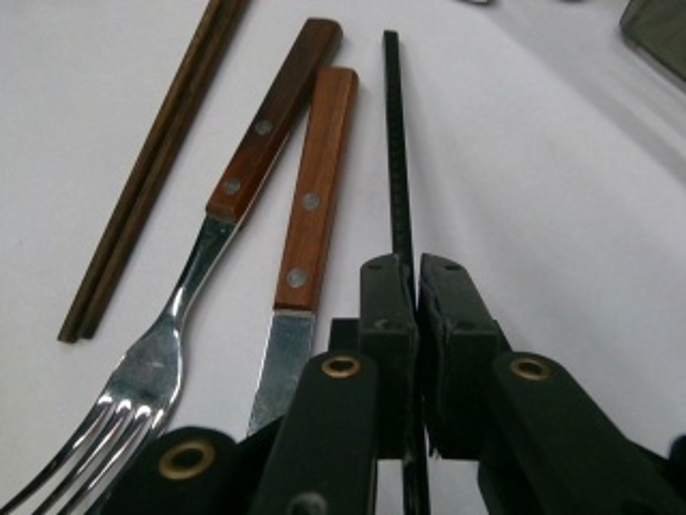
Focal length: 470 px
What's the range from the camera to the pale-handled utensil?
Not found.
Depth reading at the spot at pixel column 116, row 267?
About 159 mm.
Can you tell how far the wooden-handled knife is from the camera?
About 151 mm.
So how far away from us is the spot at pixel column 185, row 363 in this picture?
About 143 mm.
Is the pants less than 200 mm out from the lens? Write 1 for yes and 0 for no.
Not in view.
